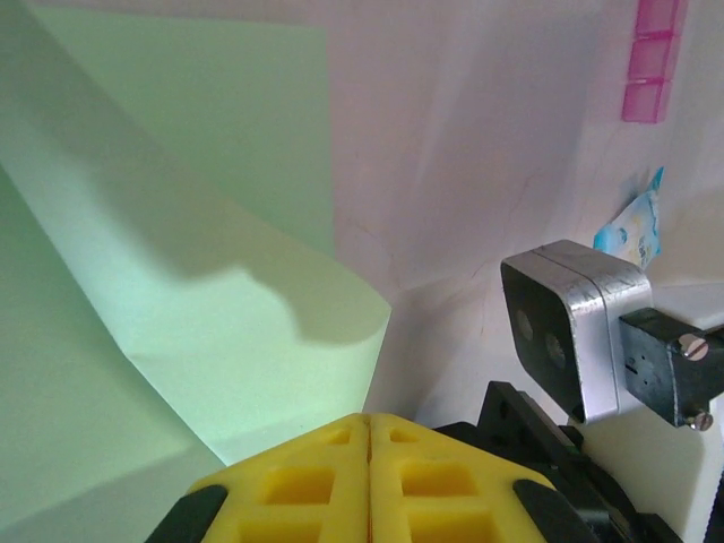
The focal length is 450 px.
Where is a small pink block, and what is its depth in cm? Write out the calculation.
Position in the image: (645, 98)
Edge pixels: (623, 102), (668, 102)
Span in pixels = 668 - 623 = 45 px
True span ~ 3.1 cm
Depth = focal length * true span / span in pixels = 450 * 3.1 / 45 = 31.0 cm
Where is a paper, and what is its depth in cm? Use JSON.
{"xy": [255, 334], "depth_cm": 10.0}
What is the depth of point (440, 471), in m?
0.07
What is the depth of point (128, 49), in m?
0.08
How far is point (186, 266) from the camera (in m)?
0.09
